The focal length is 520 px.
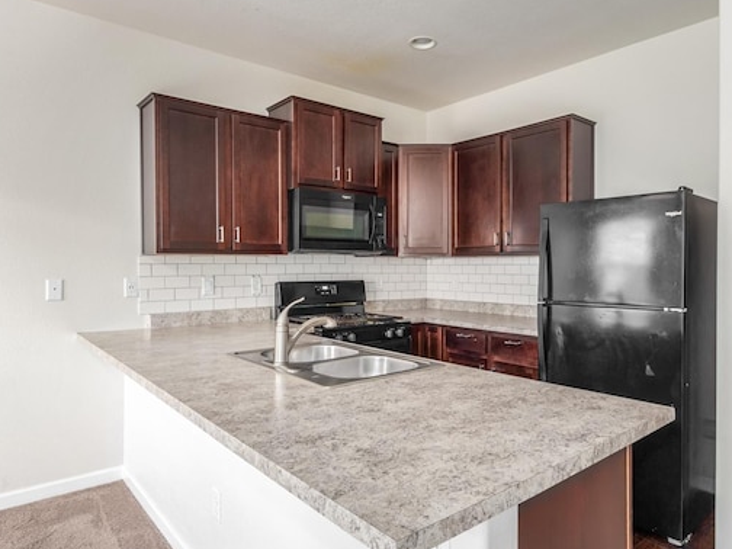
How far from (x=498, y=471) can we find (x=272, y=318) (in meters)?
2.98

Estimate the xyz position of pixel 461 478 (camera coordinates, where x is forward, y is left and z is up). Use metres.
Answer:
(0.92, -0.17, -0.36)

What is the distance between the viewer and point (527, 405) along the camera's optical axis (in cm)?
139

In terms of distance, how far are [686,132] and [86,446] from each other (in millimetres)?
3999

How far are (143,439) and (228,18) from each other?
2.39m

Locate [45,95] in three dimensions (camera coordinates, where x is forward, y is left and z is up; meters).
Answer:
(3.01, 1.77, 1.00)

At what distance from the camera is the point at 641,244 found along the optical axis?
86.5 inches

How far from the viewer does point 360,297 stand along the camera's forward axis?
425 centimetres

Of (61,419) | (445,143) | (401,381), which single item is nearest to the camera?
(401,381)

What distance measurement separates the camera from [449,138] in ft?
14.9

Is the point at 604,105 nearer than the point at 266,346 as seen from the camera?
No

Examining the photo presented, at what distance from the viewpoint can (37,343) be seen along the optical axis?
3.01 m

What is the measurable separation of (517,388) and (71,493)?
9.00 feet

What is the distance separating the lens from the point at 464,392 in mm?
1539

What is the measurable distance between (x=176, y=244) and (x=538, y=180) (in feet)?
7.61

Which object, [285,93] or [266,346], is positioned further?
[285,93]

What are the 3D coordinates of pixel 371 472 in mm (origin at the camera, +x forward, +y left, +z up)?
(967, -11, -364)

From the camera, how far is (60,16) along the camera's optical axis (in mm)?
3039

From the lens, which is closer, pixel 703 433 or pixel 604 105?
pixel 703 433

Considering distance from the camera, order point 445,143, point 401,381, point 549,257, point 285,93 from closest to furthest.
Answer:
point 401,381
point 549,257
point 285,93
point 445,143

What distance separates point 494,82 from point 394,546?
3.85m

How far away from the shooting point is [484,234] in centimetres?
381

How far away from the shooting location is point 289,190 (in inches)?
138
